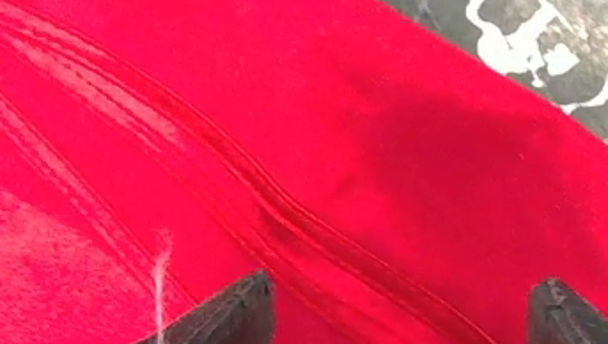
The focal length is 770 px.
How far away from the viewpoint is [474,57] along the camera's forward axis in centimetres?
19.5

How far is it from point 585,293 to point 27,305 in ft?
0.509

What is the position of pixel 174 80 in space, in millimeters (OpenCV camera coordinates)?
(-33, -24, 212)

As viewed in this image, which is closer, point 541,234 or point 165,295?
point 541,234

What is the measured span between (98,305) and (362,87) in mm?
99

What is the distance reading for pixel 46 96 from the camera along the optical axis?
0.222 metres

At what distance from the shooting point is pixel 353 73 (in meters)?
0.194

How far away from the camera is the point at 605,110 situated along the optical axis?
18.6 centimetres

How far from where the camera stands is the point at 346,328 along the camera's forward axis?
20.6 centimetres

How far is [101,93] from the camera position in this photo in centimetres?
21.8

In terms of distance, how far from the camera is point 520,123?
0.591 ft

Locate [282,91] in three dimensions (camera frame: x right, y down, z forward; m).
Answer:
(-0.005, -0.021, 0.202)

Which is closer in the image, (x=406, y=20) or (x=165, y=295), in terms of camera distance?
(x=406, y=20)

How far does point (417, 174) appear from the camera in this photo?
0.194 metres

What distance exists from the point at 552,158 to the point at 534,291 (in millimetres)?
55

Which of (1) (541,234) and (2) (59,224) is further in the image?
(2) (59,224)

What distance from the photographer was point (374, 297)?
201mm

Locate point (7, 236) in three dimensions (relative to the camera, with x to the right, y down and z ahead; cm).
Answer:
(-8.2, 1.9, 23.4)

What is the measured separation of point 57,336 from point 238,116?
0.273 ft

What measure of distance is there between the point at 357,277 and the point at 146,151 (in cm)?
6.7
